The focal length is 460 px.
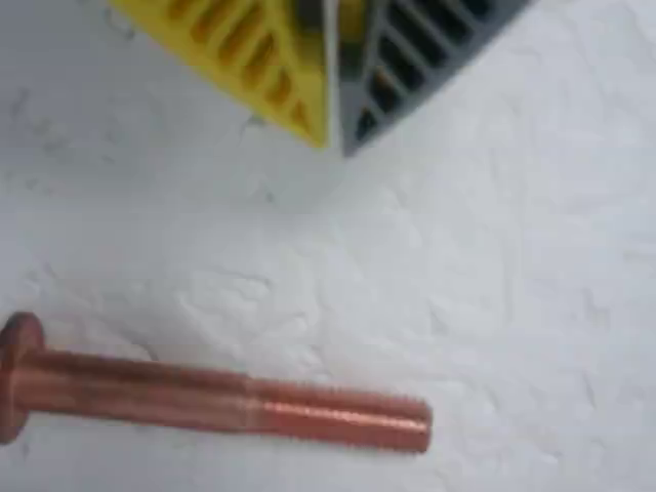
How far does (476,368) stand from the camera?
129 millimetres

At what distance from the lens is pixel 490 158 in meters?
0.13

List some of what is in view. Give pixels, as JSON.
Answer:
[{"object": "bolt", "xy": [216, 401]}]

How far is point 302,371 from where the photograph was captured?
12.7cm

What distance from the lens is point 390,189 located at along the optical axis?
13.2cm

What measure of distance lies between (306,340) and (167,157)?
6.3 cm

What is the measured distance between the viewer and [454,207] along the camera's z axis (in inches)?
5.22

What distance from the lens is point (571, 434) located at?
12.8 cm

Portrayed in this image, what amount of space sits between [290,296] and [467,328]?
0.164ft

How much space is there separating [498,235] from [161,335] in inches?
3.83

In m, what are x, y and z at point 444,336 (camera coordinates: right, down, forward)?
(0.035, 0.027, 0.129)

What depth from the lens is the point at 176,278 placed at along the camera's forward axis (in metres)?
0.13

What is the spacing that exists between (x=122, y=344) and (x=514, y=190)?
0.382ft

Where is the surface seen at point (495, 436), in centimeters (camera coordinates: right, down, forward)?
(4.8, 5.3, 12.7)

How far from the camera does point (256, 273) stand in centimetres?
12.8
